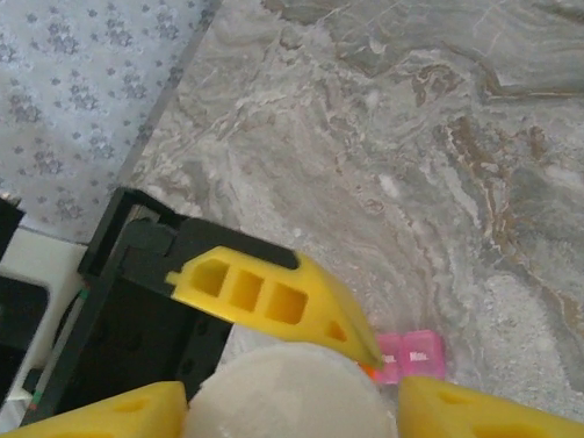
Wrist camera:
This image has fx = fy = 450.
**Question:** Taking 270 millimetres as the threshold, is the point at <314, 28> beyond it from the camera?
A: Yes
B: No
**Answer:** A: Yes

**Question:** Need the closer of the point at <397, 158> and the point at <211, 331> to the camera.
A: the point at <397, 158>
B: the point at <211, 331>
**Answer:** B: the point at <211, 331>

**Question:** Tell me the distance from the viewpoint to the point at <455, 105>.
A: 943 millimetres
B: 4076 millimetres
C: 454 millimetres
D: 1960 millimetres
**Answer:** C: 454 millimetres

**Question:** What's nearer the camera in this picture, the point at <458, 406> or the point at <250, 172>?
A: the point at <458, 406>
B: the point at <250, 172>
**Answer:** A: the point at <458, 406>

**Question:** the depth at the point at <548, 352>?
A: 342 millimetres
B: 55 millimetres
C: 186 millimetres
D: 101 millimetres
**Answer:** A: 342 millimetres

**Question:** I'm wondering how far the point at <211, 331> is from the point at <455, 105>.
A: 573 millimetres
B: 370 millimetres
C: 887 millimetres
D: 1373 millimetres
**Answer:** B: 370 millimetres

